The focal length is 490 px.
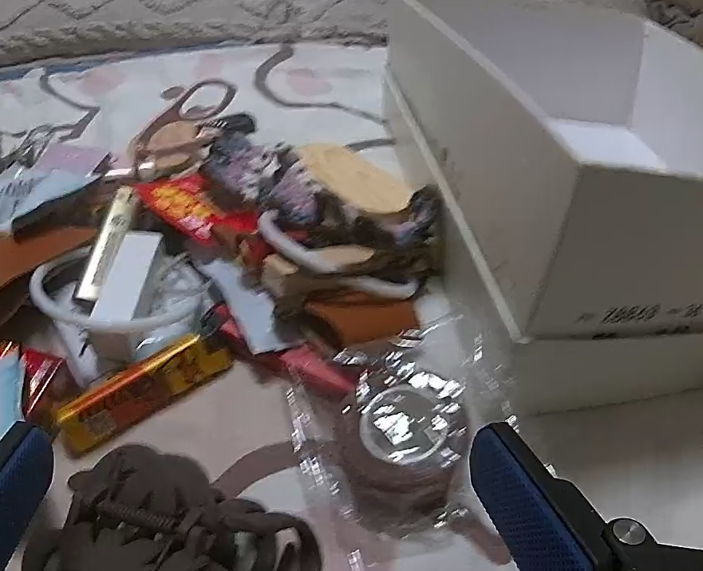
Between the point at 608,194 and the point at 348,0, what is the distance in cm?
64.8

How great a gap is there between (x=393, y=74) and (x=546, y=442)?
0.284 m

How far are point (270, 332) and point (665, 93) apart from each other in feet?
1.340

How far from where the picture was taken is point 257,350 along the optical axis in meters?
0.192

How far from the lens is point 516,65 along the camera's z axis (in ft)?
1.271

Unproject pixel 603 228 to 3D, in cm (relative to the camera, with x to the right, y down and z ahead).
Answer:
(7.6, -1.7, 13.3)

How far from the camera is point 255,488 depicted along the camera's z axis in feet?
0.526

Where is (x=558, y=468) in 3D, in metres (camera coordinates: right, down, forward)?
(0.084, 0.070, 0.173)

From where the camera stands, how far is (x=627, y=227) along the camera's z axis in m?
0.133

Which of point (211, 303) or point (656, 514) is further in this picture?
point (211, 303)

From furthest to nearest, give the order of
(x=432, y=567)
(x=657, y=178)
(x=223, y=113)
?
(x=223, y=113)
(x=432, y=567)
(x=657, y=178)

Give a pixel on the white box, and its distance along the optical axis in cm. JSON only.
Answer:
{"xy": [659, 246], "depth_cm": 13.8}

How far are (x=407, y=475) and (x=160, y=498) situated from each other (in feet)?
0.250

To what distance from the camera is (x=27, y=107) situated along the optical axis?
410 millimetres

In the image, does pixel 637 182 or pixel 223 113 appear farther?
pixel 223 113

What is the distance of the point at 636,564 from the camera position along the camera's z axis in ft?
0.199

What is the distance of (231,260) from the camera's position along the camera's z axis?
22.7cm

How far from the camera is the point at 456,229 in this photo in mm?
220
